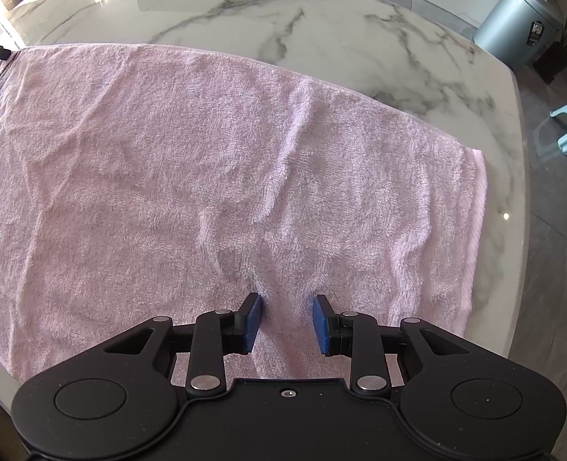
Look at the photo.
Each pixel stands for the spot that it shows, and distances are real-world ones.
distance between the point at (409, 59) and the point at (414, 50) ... 2.0 centimetres
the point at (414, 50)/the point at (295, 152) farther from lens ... the point at (414, 50)
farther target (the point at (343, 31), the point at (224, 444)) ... the point at (343, 31)
